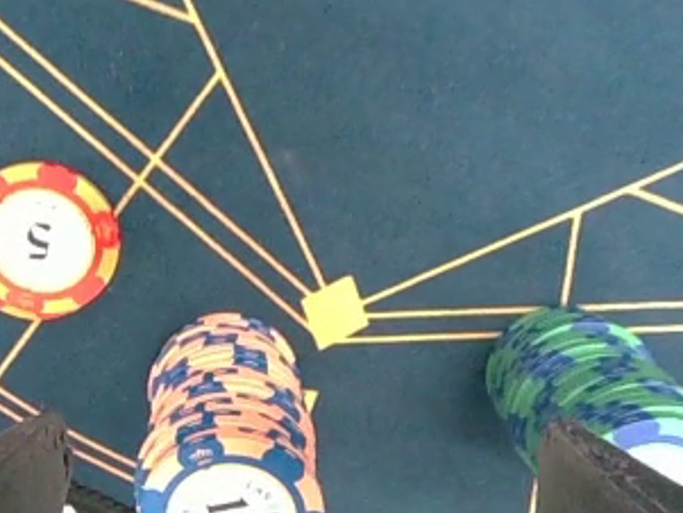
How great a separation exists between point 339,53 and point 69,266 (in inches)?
3.46

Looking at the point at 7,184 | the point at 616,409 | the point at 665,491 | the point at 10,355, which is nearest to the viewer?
the point at 665,491

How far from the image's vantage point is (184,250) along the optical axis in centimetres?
24.0

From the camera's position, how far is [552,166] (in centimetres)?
23.8

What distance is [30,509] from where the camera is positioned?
127 millimetres

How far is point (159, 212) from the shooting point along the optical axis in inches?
9.30

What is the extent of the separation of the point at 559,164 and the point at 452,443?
0.086 meters

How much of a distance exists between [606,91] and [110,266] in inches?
5.32

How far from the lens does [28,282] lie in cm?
22.9

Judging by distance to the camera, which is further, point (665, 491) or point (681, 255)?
point (681, 255)

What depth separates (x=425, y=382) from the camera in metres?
0.255

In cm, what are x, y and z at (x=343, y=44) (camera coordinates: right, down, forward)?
(0.0, -5.2, 22.6)

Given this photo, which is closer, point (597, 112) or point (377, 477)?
point (597, 112)

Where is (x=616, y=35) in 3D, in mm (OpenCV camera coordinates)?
(68, -55, 229)

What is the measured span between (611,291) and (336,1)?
0.108 m

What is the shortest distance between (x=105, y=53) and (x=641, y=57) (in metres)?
0.134

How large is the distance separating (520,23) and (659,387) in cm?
9.5

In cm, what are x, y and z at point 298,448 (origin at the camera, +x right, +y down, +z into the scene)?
(-1.0, 4.3, 19.5)

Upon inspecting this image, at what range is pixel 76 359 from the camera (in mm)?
247

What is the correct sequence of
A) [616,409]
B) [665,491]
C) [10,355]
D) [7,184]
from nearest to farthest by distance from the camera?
[665,491] → [616,409] → [7,184] → [10,355]

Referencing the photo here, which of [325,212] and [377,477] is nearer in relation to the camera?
[325,212]

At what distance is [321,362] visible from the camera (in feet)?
0.825

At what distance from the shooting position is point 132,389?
0.251 meters
